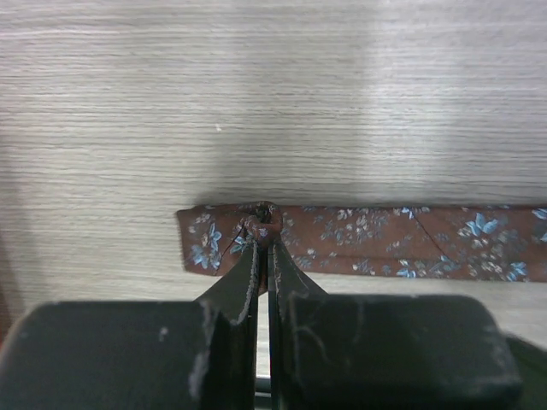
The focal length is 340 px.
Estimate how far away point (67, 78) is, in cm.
18.8
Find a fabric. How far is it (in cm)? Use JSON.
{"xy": [489, 243], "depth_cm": 18.3}
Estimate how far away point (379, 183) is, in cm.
19.1
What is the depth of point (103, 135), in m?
0.196
